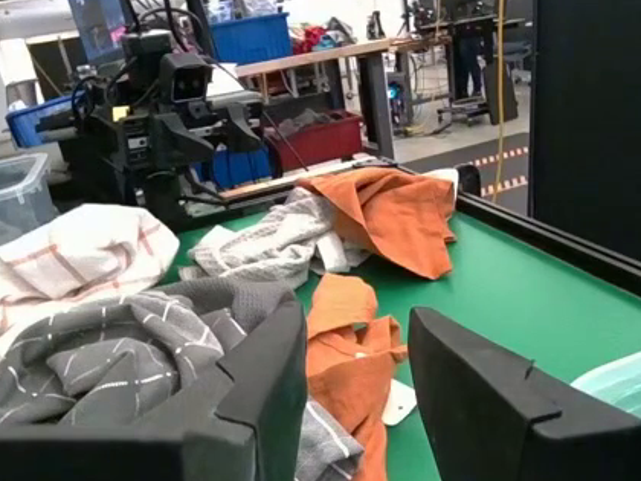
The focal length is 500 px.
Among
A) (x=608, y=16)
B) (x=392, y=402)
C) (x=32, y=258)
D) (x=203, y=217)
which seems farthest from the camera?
(x=608, y=16)

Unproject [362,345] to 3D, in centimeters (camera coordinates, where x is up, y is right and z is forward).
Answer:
(-7.2, 2.8, 34.0)

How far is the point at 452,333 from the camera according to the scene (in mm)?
89

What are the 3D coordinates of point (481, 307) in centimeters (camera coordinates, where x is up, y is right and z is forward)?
(-6.0, 14.4, 44.6)

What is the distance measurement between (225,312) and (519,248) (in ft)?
1.08

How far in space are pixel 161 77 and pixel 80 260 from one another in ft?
0.71

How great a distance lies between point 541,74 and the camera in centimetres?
190.2

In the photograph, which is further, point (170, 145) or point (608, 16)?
point (608, 16)

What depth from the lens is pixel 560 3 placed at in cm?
176.3

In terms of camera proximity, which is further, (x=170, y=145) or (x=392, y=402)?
(x=170, y=145)

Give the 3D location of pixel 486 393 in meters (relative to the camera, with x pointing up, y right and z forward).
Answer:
(-0.022, 0.024, 0.072)

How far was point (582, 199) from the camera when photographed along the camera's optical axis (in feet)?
6.87

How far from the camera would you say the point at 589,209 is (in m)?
2.11

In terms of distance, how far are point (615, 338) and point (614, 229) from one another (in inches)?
80.04

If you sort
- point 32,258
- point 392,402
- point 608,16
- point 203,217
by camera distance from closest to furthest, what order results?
point 392,402 → point 32,258 → point 203,217 → point 608,16

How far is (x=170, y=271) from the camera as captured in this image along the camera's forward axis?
24.76 inches

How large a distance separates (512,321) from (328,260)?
7.70 inches

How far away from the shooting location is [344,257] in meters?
0.54

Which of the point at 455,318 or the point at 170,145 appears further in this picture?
the point at 170,145

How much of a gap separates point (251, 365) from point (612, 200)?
2.34 metres

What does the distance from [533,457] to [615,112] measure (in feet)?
7.14

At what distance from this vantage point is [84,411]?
314 millimetres

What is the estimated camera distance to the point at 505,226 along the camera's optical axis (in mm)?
588
